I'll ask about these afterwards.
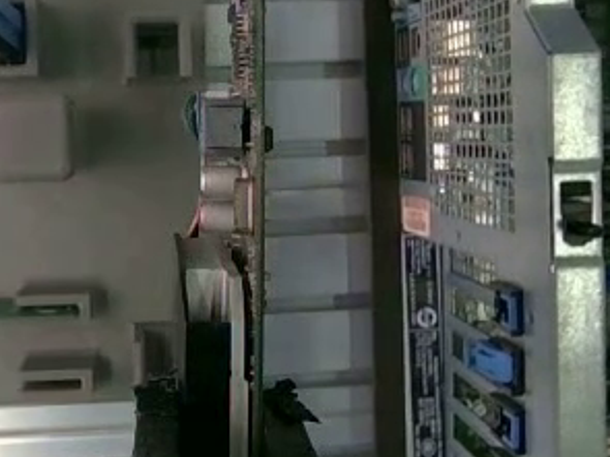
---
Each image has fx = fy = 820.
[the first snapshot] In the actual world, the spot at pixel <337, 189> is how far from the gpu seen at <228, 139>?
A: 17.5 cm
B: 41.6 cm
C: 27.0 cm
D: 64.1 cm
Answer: C: 27.0 cm
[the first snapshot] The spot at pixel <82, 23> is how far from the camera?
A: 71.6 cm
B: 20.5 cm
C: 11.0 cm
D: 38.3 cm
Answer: D: 38.3 cm
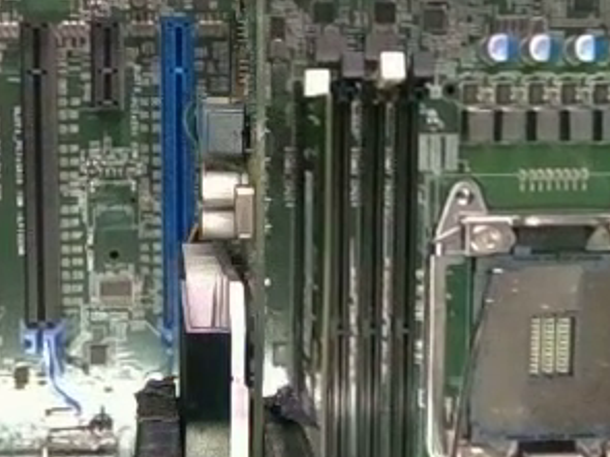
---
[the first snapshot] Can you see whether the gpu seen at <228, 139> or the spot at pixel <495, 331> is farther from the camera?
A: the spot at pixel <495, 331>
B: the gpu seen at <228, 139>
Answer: A: the spot at pixel <495, 331>
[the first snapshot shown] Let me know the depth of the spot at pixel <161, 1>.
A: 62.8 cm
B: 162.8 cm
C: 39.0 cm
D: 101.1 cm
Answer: C: 39.0 cm
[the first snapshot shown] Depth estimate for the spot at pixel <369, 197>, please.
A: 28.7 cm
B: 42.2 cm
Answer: B: 42.2 cm
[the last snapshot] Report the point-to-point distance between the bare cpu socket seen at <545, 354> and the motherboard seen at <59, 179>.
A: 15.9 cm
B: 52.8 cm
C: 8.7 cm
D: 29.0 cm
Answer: A: 15.9 cm
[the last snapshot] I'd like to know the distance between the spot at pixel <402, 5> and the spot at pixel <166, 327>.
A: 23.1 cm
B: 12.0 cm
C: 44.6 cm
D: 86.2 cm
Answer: B: 12.0 cm
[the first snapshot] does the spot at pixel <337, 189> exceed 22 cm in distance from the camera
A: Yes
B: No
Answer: A: Yes
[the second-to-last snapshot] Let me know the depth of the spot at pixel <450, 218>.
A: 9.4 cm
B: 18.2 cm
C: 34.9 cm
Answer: C: 34.9 cm
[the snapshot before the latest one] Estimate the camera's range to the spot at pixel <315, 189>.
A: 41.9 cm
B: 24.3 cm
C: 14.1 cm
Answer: A: 41.9 cm
